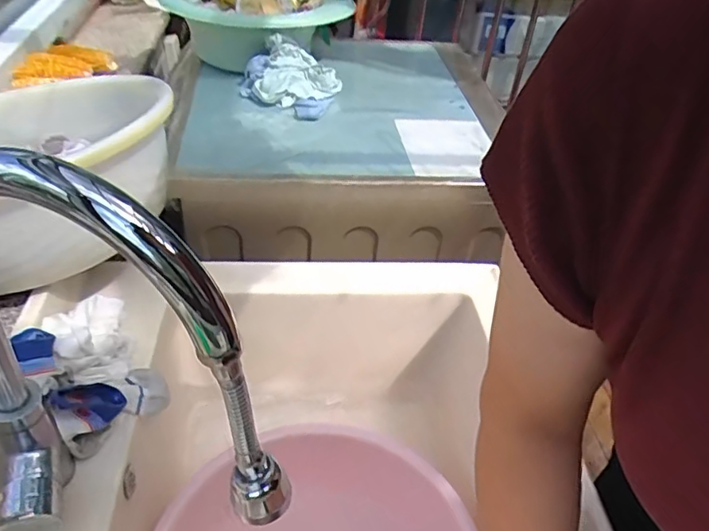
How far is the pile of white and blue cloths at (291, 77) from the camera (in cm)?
97.7
